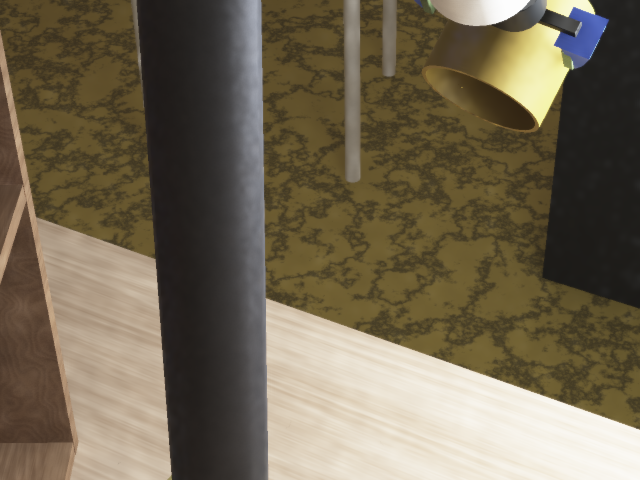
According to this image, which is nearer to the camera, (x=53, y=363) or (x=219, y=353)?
(x=219, y=353)

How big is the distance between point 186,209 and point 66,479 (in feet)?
1.650

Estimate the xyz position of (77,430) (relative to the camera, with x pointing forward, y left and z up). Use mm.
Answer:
(1091, 198, -156)

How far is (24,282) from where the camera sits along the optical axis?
95.9 centimetres

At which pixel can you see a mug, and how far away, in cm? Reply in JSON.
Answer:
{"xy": [502, 68], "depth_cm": 84.9}

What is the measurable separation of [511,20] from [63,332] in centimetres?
56.0

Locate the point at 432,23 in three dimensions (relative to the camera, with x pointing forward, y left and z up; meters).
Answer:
(2.919, -0.246, 0.474)

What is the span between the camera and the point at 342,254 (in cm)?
229.3

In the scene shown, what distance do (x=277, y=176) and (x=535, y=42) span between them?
64.51 inches

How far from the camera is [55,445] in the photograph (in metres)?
1.059

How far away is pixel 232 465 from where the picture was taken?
688mm

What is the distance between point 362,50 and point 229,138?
2288 mm

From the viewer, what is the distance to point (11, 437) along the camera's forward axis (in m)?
1.059

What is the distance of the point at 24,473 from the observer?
1037mm

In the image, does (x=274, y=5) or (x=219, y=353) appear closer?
(x=219, y=353)

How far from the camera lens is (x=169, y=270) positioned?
2.044ft

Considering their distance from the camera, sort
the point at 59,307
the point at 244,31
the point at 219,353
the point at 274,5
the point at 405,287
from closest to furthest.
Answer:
1. the point at 244,31
2. the point at 219,353
3. the point at 59,307
4. the point at 405,287
5. the point at 274,5

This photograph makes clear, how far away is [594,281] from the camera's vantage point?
2.177 m
